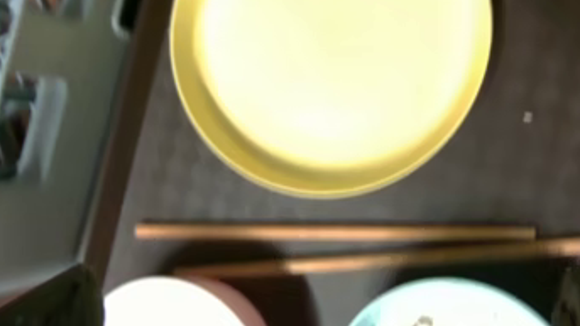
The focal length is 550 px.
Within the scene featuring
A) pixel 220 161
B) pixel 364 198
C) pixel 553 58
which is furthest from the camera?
pixel 220 161

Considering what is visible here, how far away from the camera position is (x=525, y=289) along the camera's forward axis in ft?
0.967

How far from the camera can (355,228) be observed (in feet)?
1.052

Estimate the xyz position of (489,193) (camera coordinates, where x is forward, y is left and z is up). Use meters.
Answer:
(0.298, -0.110, -0.017)

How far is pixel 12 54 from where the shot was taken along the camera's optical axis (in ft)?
0.893

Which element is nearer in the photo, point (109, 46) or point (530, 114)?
point (530, 114)

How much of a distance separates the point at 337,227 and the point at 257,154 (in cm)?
6.4

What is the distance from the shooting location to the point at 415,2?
30.1 centimetres

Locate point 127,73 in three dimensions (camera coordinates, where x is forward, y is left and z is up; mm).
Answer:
(352, 103, 57)

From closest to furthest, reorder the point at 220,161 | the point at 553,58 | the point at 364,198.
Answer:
1. the point at 553,58
2. the point at 364,198
3. the point at 220,161

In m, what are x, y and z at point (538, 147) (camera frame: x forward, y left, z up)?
(0.288, -0.134, 0.008)

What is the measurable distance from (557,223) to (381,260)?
0.097m

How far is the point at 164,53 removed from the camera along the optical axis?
1.156 feet

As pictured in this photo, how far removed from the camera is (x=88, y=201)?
14.20 inches

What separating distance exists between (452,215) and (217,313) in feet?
0.459

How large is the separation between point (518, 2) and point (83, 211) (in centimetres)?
29.1

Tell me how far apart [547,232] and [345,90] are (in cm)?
13.5

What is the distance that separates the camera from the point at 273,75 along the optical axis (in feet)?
1.083

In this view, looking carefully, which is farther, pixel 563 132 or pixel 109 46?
pixel 109 46

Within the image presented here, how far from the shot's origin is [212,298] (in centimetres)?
31.1

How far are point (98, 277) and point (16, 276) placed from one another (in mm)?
55

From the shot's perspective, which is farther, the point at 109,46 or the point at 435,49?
the point at 109,46

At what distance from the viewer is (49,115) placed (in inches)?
12.38
